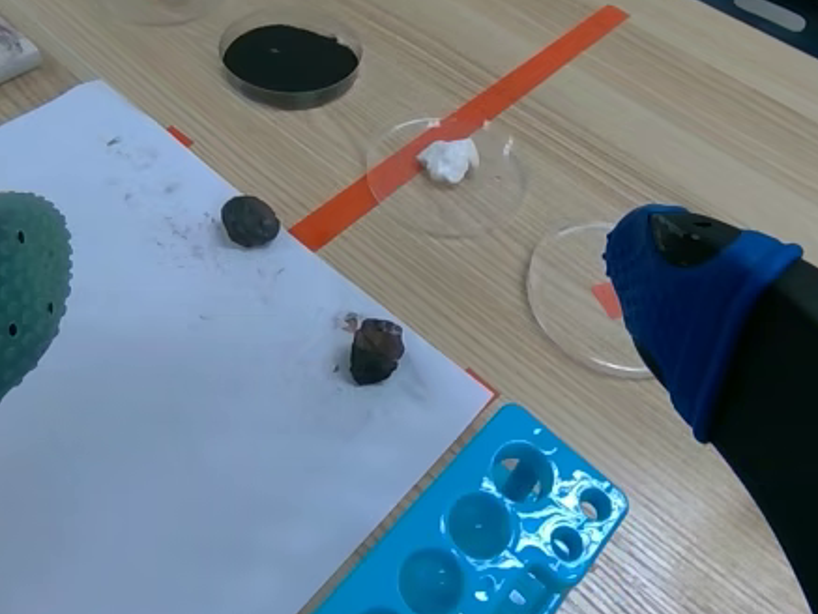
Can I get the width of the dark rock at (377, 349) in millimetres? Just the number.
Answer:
23
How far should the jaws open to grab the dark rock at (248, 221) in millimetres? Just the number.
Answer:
24
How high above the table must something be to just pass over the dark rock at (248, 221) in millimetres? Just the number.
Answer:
19
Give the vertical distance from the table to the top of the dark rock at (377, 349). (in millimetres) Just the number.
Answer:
20
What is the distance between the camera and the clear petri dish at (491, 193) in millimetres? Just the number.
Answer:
408
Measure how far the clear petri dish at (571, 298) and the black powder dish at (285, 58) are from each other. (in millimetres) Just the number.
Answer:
231
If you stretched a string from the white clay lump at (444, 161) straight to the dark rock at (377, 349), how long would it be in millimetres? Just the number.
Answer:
128
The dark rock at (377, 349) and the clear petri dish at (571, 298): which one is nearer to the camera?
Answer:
dark rock
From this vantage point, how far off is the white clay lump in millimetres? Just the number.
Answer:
405
